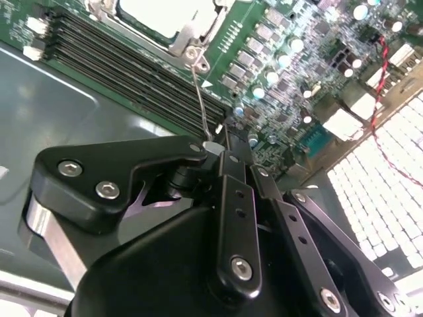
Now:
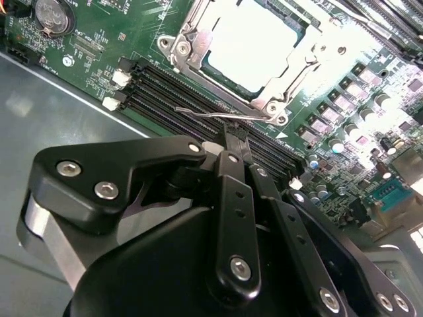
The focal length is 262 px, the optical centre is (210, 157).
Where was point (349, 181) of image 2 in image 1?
[278, 130]
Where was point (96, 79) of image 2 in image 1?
[19, 31]
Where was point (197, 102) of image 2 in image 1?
[121, 51]
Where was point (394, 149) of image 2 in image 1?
[310, 92]
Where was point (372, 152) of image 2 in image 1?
[294, 98]
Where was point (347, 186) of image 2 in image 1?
[277, 135]
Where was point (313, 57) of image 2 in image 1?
[222, 0]
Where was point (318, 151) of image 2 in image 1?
[244, 99]
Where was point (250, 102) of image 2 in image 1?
[168, 48]
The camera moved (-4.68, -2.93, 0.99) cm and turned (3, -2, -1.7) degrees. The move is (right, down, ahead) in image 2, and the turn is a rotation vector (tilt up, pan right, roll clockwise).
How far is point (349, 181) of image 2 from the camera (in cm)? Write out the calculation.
Match in image 1: (278, 130)
Lens distortion: small
With the camera's turn undone = (278, 130) rotated by (-3, 2, 1.7) degrees = (288, 146)
Disparity in x = 288 − 349 = -61 px
Pixels from centre = 288 − 210 = 78 px
Depth = (focal length × move right − pixels from centre × move ahead) ÷ disparity = (262 × (-4.68) − 78 × 0.99) ÷ (-61) = (-1226.16 − 77.22) ÷ (-61) = -1303.38 ÷ (-61) = 21.4 cm
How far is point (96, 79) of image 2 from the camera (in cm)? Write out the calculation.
Match in image 1: (19, 31)
Lens distortion: small
With the camera's turn undone = (19, 31) rotated by (-3, 2, 1.7) degrees = (40, 45)
Disparity in x = 40 − 96 = -56 px
Pixels from centre = 40 − 210 = -170 px
Depth = (focal length × move right − pixels from centre × move ahead) ÷ disparity = (262 × (-4.68) − (-170) × 0.99) ÷ (-56) = (-1226.16 − (-168.3)) ÷ (-56) = -1057.86 ÷ (-56) = 18.9 cm
